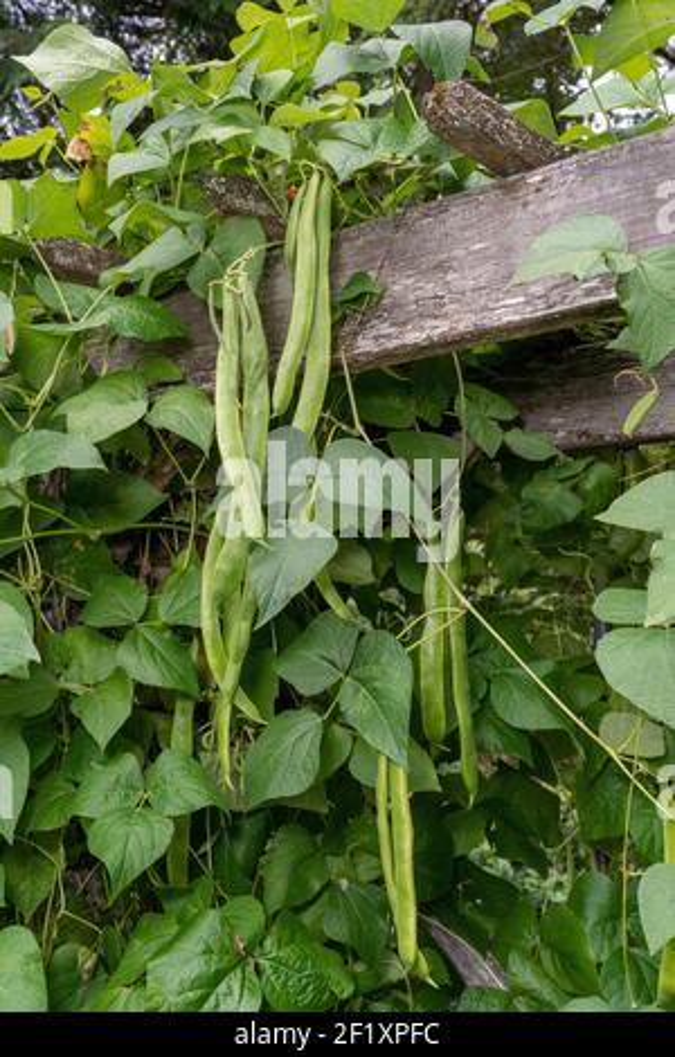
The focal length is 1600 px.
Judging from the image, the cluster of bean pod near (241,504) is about 0.39 meters long.
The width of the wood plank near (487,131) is 0.04 meters.
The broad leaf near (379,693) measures 0.06 meters across.
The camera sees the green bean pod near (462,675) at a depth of 1.30 meters.
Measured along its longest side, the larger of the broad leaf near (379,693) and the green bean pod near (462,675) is the green bean pod.
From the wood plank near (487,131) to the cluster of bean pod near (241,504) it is 0.32 meters.
